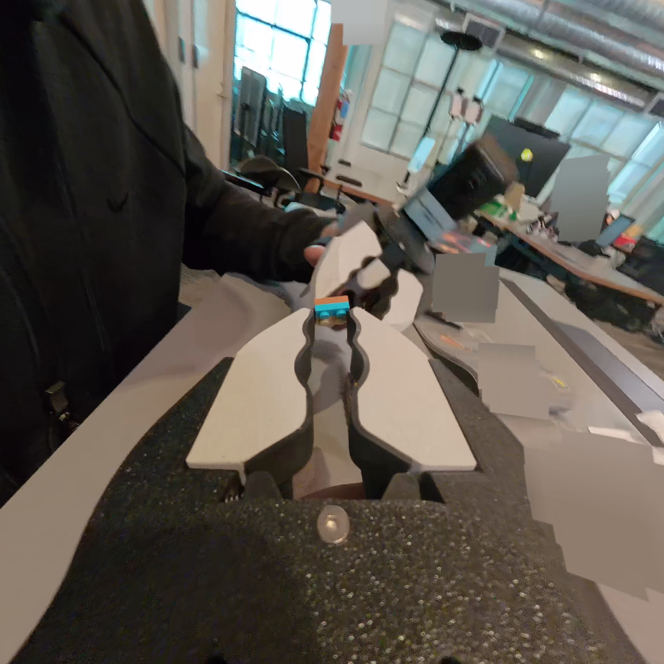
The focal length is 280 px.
(1) Are the camera and the dark strip @ <573, 349> separated by more than 260 mm? True or false?
Solution: true
(2) Need the closer of point <638, 105> and the white table @ <144, 377> to the camera.
Solution: the white table @ <144, 377>
(3) Please identify which of the black jacket @ <90, 180> and point <353, 329> is nearest the camera.
Solution: point <353, 329>
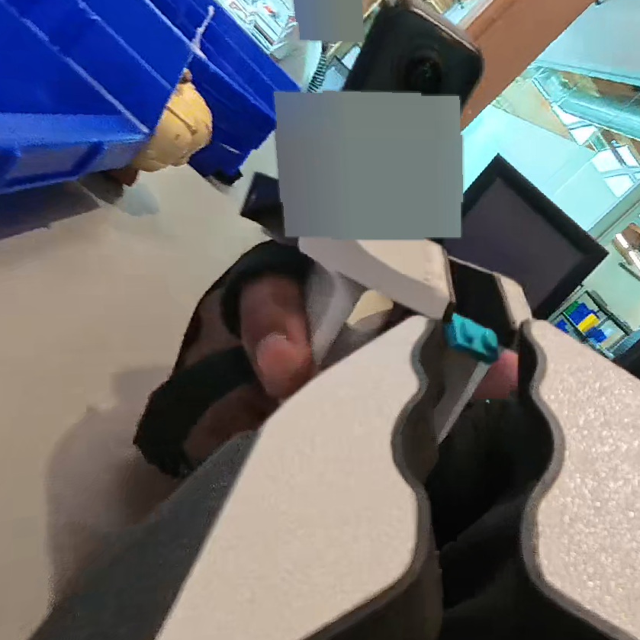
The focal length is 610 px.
(4) Are the camera and the small teal brick @ <470, 339> separated by more than 110 mm? True or false?
Solution: true
(5) Need the closer of point <89, 424> and point <281, 310> to the camera.
Solution: point <281, 310>
(6) Please identify which of point <503, 323> and point <76, 529> is nearest the camera.
Solution: point <503, 323>
